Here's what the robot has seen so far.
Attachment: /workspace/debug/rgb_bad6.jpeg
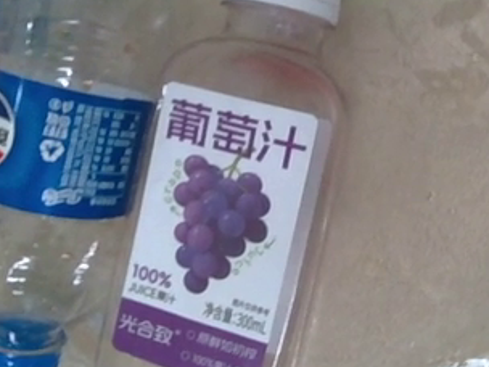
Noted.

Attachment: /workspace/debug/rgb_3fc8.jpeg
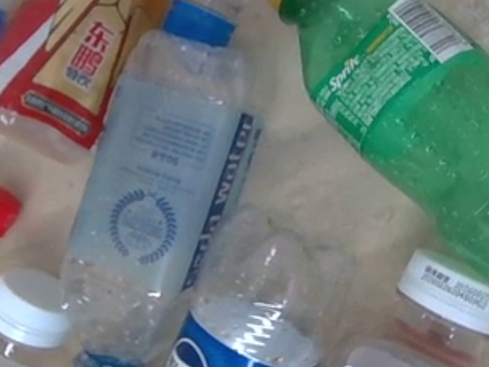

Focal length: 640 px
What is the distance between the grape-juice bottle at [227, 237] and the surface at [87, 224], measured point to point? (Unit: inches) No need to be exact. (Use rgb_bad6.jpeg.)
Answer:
2 inches
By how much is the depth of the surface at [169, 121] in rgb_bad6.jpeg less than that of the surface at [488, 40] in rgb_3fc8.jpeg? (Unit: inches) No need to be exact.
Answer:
2 inches
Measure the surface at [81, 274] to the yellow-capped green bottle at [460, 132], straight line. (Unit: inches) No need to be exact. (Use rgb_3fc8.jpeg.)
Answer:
6 inches
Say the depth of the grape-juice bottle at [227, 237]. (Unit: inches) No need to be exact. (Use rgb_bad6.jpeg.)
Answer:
8 inches
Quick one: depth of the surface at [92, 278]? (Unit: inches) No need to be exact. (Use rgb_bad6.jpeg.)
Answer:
9 inches
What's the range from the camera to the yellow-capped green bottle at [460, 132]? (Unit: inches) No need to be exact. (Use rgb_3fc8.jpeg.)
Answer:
8 inches
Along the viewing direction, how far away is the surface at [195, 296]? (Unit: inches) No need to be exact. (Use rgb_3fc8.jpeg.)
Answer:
10 inches
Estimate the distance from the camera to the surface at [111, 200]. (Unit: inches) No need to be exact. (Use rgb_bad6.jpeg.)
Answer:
9 inches
